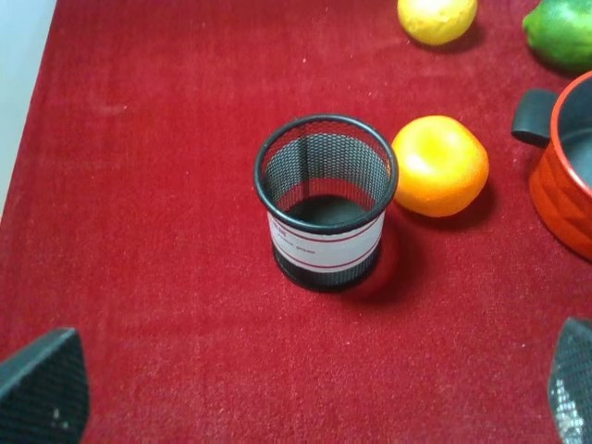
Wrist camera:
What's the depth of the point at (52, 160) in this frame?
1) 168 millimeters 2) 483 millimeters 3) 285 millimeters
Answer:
2)
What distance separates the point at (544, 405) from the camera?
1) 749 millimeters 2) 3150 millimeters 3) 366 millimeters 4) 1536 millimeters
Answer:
3)
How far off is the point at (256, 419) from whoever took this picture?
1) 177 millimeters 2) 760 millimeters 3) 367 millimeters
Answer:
3)
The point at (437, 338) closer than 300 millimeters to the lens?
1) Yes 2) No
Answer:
2)
